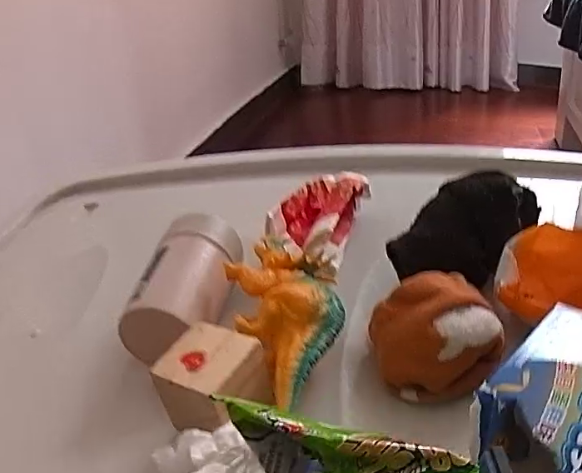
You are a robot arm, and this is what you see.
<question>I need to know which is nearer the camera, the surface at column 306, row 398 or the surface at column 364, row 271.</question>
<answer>the surface at column 306, row 398</answer>
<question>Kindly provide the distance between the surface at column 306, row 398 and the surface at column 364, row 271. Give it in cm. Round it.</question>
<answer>10 centimetres</answer>
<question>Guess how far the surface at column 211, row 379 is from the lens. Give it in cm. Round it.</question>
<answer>19 centimetres</answer>
